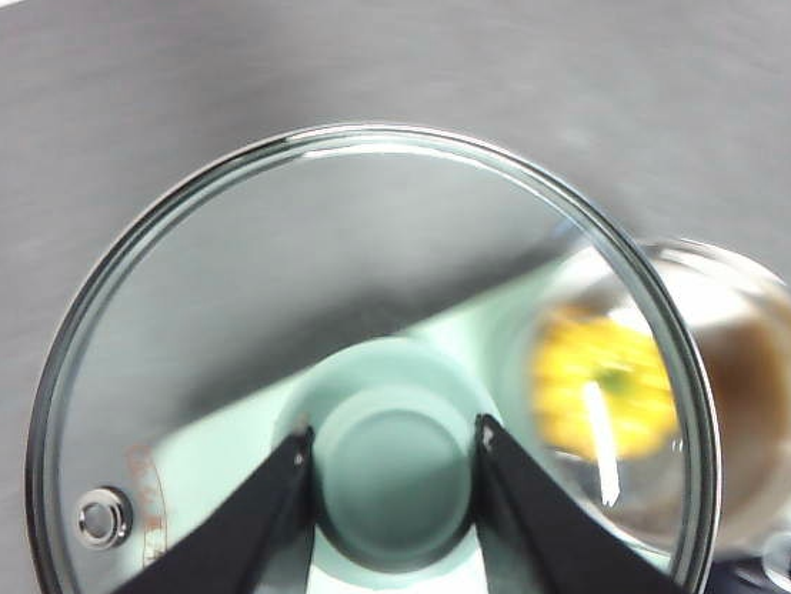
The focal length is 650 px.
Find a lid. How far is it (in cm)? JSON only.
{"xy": [344, 279], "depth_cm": 43.1}
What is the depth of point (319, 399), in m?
0.12
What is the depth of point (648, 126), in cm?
52.4
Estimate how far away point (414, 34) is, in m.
0.53
